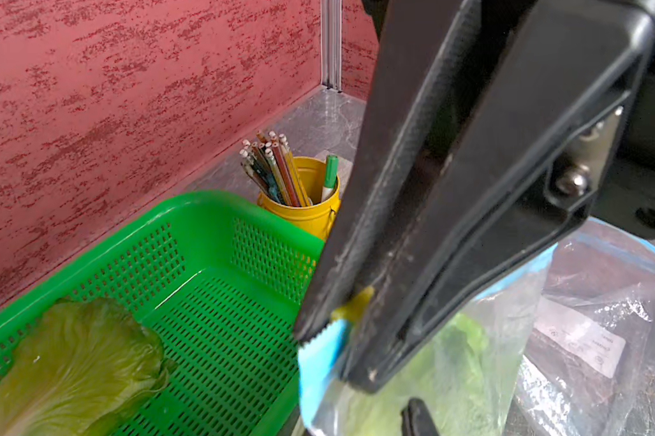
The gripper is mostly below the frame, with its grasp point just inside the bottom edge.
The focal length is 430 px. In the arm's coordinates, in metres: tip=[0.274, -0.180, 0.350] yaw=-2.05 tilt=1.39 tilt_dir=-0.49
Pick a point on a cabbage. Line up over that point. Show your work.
Cabbage: at (91, 366)
Spot straight below the gripper: (370, 421)
Gap right in the image ≈ -0.221 m
Gap up in the image ≈ 0.149 m
Image right, in the arm's axes = (cos(yaw), sin(yaw)) = (cos(-2.05), sin(-2.05)) = (-0.461, -0.887)
Image up, in the arm's axes = (-sin(yaw), cos(yaw)) = (0.887, -0.461)
Move = gap right · image right + gap up · image up = -0.221 · (-0.461, -0.887) + 0.149 · (0.887, -0.461) = (0.234, 0.127) m
Target = tip + move = (0.274, -0.180) + (0.234, 0.127) = (0.508, -0.053) m
Distance to move = √(0.234² + 0.127²) = 0.266 m
Lined up before the move (within 0.02 m)? 0.266 ≥ 0.02, so no
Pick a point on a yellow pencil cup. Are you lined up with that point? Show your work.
Yellow pencil cup: at (312, 217)
Spot straight below the gripper: (370, 421)
Gap right in the image ≈ -0.056 m
Gap up in the image ≈ 0.322 m
Image right, in the arm's axes = (cos(yaw), sin(yaw)) = (cos(-2.05), sin(-2.05)) = (-0.461, -0.887)
Image up, in the arm's axes = (-sin(yaw), cos(yaw)) = (0.887, -0.461)
Move = gap right · image right + gap up · image up = -0.056 · (-0.461, -0.887) + 0.322 · (0.887, -0.461) = (0.311, -0.099) m
Target = tip + move = (0.274, -0.180) + (0.311, -0.099) = (0.585, -0.279) m
Distance to move = √(0.311² + (-0.099)²) = 0.326 m
Lined up (within 0.02 m)? 0.326 ≥ 0.02, so no
